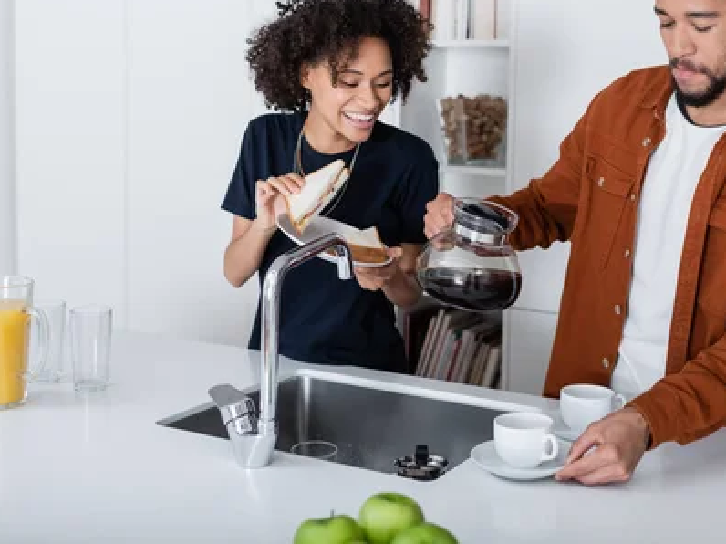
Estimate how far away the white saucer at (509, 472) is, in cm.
151.7
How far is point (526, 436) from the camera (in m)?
1.498
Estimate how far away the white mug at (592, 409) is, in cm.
166.0
